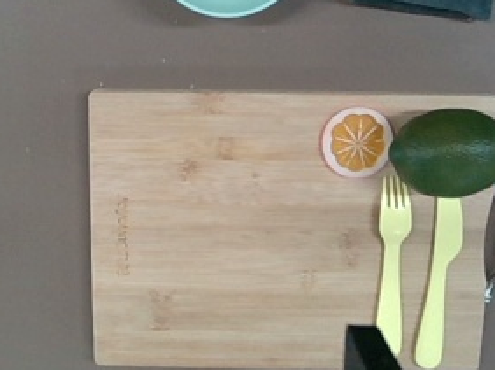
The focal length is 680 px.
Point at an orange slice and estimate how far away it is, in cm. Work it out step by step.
Pixel: (357, 135)
Opposite edges: (357, 107), (357, 176)
Span in pixels = 176 - 107 = 69 px
Actual span ≈ 5.6 cm
Depth = focal length × actual span / span in pixels = 680 × 5.6 / 69 = 55.2 cm
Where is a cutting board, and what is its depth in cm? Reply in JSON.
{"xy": [236, 253], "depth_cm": 56.4}
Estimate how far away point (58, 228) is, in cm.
57.8
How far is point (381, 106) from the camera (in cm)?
54.1
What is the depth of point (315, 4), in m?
0.544
